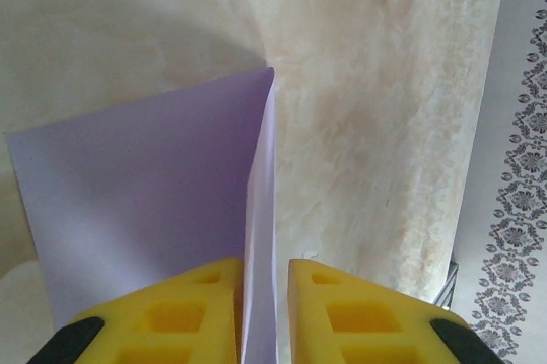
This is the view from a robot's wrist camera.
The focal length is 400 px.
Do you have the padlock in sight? No.
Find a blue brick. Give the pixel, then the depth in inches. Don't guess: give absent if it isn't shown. absent
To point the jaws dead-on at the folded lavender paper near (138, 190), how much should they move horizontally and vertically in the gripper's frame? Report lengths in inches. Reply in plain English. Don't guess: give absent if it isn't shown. Lining up the fingers on the folded lavender paper near (138, 190) means moving them 1.5 in left and 0.1 in up.
